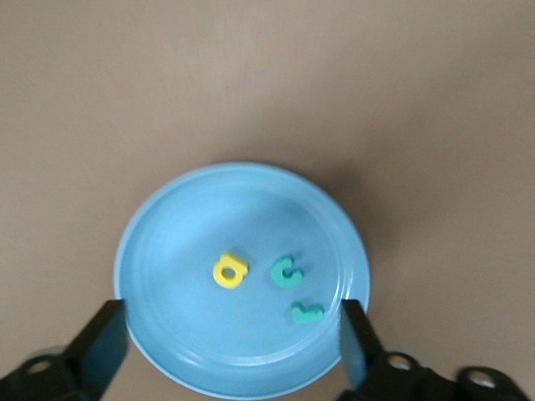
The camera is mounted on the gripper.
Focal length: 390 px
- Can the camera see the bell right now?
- No
